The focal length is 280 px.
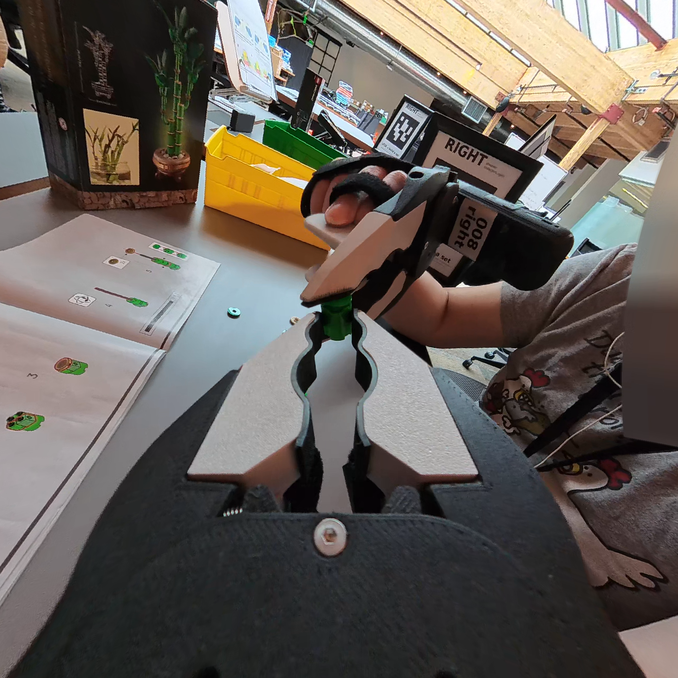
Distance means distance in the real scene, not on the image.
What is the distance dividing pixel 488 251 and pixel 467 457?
0.191 m

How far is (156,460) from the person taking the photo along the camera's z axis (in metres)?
0.067

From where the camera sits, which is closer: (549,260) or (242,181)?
(549,260)

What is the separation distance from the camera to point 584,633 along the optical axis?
4.3 centimetres

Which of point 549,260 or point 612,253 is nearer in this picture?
point 549,260

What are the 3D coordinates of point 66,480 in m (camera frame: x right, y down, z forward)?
(-0.178, 0.092, 0.185)

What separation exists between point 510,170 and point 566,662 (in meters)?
0.750

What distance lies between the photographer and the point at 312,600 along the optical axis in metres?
0.043

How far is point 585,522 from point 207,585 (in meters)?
0.388

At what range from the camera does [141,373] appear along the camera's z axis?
0.831ft

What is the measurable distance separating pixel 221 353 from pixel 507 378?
15.43 inches

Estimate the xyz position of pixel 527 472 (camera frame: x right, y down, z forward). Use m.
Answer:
(0.042, 0.030, 0.064)

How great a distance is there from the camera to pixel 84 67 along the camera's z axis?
0.302m

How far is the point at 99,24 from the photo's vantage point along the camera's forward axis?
0.965 ft

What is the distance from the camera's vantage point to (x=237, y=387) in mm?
88

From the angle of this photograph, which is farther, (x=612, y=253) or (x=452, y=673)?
(x=612, y=253)

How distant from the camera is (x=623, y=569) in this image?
25.5 centimetres

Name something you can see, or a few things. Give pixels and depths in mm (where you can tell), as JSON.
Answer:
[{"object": "green bin", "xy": [297, 143], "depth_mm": 803}, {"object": "yellow bin", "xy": [256, 190], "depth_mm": 530}, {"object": "small green ring", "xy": [232, 311]}, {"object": "lego box", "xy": [121, 102], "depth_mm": 347}, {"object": "open instruction booklet", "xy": [73, 329], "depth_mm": 254}]
